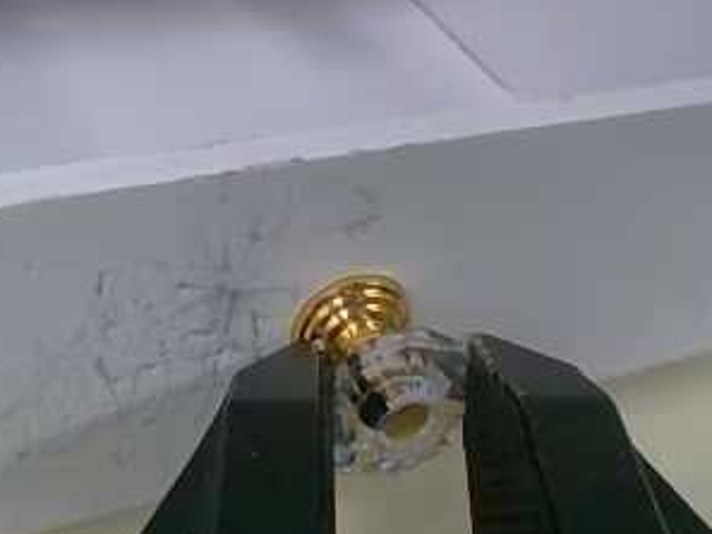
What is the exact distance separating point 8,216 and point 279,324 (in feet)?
0.10

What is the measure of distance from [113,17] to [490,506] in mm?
133

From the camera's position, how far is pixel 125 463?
10.2cm

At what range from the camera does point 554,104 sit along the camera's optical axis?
3.91 inches

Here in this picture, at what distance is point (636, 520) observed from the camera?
0.218 feet

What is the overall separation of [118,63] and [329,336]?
0.09 meters

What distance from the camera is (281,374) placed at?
0.09 metres

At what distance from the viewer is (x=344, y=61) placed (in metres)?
0.18

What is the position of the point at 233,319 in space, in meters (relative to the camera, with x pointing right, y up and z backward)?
(-0.012, -0.005, -0.095)

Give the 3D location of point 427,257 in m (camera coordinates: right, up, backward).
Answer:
(0.007, 0.001, -0.101)

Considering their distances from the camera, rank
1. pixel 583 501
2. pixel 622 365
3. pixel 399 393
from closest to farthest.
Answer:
pixel 583 501 < pixel 399 393 < pixel 622 365

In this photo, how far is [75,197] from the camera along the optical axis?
3.11 inches

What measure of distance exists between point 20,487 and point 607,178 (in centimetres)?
7.2

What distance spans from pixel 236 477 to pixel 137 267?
0.96 inches

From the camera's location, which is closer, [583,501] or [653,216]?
[583,501]

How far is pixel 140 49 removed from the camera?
0.17 meters

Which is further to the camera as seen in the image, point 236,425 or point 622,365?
point 622,365

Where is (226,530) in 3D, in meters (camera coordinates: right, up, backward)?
(-0.009, -0.019, -0.066)

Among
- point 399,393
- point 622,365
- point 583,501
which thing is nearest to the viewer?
point 583,501

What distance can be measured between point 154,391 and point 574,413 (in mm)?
44

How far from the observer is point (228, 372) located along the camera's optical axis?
0.10 m

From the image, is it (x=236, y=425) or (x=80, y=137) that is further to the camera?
(x=80, y=137)

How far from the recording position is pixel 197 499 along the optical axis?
7.3 centimetres
